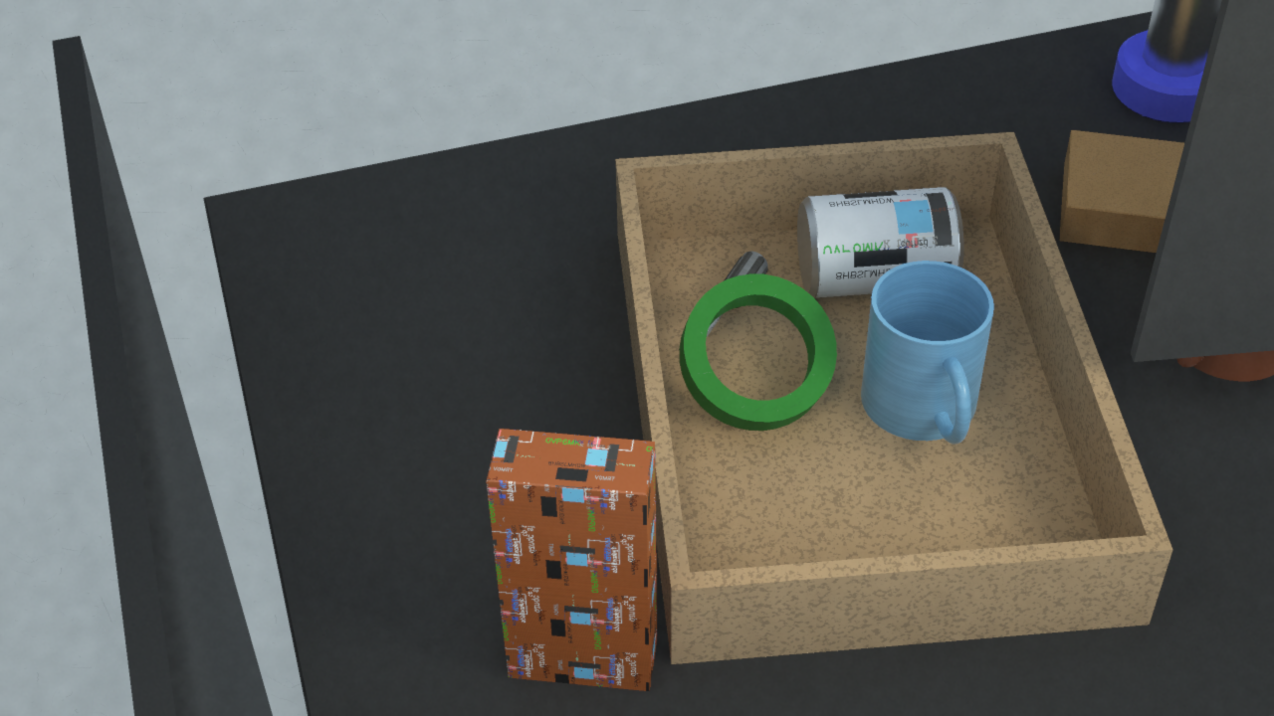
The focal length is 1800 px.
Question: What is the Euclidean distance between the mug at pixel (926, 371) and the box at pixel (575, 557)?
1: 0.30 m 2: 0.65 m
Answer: 1: 0.30 m

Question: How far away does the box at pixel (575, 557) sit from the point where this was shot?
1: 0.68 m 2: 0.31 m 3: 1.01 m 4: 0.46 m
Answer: 3: 1.01 m

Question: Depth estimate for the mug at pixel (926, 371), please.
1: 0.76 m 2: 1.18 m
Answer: 2: 1.18 m

